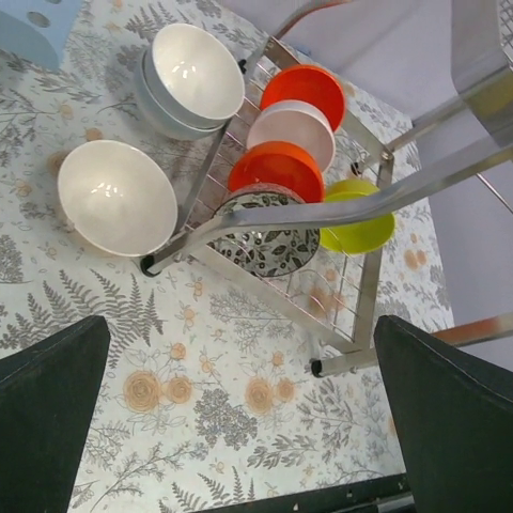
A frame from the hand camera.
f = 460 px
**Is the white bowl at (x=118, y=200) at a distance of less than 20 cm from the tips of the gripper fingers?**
Nope

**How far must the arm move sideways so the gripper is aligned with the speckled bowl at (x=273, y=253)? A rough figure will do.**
Maybe 3 cm right.

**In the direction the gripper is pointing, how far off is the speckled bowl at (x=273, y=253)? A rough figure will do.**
I'd say 27 cm.

